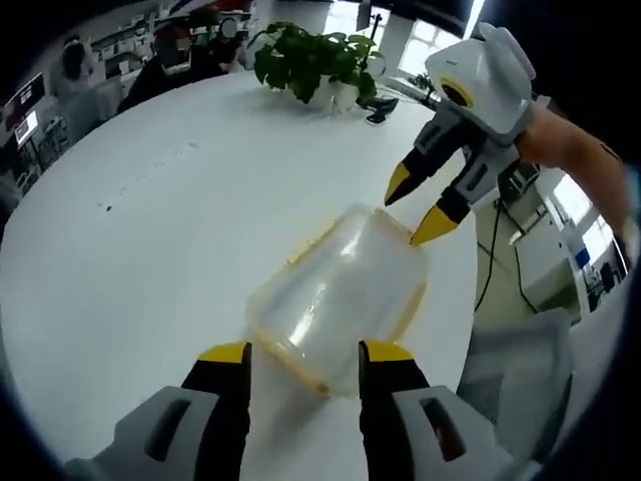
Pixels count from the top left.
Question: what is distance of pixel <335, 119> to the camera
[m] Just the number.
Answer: 0.523

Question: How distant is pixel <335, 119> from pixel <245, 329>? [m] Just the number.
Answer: 0.558

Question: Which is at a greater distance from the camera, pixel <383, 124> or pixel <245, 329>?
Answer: pixel <383, 124>

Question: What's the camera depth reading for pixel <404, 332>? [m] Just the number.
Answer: 0.223

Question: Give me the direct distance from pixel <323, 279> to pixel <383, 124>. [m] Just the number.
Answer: 0.590

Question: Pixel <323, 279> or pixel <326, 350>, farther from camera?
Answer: pixel <323, 279>

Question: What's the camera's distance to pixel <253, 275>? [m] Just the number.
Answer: 0.231

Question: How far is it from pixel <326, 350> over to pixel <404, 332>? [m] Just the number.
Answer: 0.099

